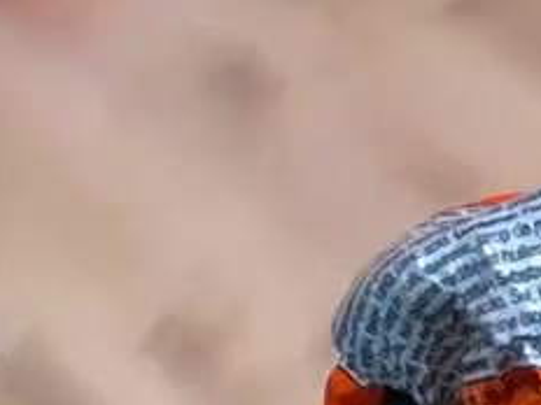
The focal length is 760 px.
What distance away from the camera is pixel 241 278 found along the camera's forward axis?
32.0 cm

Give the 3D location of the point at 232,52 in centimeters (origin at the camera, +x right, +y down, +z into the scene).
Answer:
(-1.5, -6.6, 35.0)

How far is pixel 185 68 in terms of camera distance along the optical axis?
35.9 centimetres

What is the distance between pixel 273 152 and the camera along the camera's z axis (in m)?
0.327

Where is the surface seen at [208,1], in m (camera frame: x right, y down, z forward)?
(-0.026, -0.090, 0.363)

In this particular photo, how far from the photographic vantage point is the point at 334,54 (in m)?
0.326

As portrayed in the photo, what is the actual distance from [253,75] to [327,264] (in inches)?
3.66

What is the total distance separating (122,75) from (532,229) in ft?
1.012

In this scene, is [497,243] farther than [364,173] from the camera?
No

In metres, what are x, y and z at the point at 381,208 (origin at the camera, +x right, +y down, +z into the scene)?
(0.045, 0.002, 0.299)

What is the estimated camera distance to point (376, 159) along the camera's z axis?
0.305 metres

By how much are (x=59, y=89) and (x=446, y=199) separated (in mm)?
203

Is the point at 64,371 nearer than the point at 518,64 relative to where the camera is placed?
No

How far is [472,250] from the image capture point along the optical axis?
0.091m

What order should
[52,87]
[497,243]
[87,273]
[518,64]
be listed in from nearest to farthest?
1. [497,243]
2. [518,64]
3. [87,273]
4. [52,87]

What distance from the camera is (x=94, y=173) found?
0.368 m

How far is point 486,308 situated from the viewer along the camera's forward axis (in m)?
0.088

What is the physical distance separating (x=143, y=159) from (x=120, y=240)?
0.038 m

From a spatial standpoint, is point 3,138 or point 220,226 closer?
point 220,226

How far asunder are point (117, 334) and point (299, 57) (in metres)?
0.144

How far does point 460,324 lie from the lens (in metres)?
0.089

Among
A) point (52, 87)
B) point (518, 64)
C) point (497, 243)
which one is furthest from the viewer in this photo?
point (52, 87)
